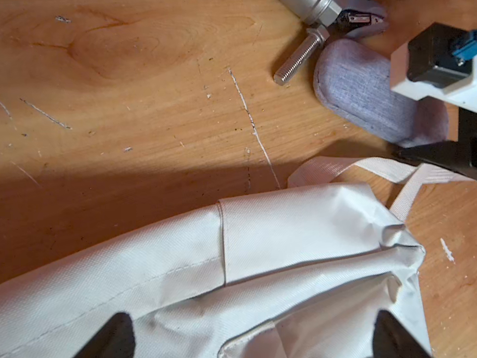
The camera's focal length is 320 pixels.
Input: To extend this photo's scene beyond the gripper, continuing away from the bolt located at (x=297, y=59), should I add canvas on the left or right edge?
Output: left
Input: Because of the lavender pouch located at (x=357, y=91), which side of the frame is the safe lane, right or left?
Output: left
Input: If x were measured leftward from the right edge, which of the lavender pouch located at (x=357, y=91) and the image centre would have the higher x, the object or the centre?
Output: the centre
